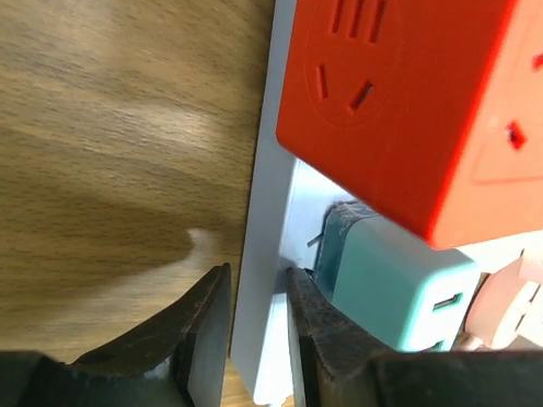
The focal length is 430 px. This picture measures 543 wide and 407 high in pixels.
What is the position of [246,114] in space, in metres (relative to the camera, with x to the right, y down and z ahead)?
(-0.008, -0.029, 0.143)

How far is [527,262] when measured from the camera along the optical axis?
263mm

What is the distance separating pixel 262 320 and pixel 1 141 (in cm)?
10.0

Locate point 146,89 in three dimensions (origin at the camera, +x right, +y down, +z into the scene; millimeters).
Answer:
(-34, -31, 119)

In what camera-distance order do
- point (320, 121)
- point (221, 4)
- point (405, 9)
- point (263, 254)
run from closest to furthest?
point (405, 9) → point (320, 121) → point (221, 4) → point (263, 254)

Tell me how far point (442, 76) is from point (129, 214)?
3.80 inches

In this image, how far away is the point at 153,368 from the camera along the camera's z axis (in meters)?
0.062

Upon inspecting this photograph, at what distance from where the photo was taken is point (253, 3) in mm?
128

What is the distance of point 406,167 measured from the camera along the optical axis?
0.082m

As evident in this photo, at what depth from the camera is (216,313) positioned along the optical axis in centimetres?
11.9

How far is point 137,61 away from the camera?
0.115 m

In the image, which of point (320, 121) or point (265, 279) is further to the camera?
point (265, 279)

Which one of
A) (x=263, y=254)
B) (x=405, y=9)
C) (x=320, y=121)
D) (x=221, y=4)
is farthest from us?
(x=263, y=254)

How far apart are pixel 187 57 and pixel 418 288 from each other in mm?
90

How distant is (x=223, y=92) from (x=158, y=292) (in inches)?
2.86

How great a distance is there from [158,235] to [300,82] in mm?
70

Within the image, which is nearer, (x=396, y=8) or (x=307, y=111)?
(x=396, y=8)

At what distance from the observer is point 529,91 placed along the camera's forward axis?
0.072 m

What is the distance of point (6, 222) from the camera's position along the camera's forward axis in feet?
0.363

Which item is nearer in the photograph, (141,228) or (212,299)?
(212,299)

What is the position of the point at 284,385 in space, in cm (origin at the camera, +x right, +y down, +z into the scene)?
(0.5, 7.6, 17.4)

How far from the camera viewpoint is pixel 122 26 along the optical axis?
10.9 centimetres

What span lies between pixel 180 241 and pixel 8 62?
2.85 inches
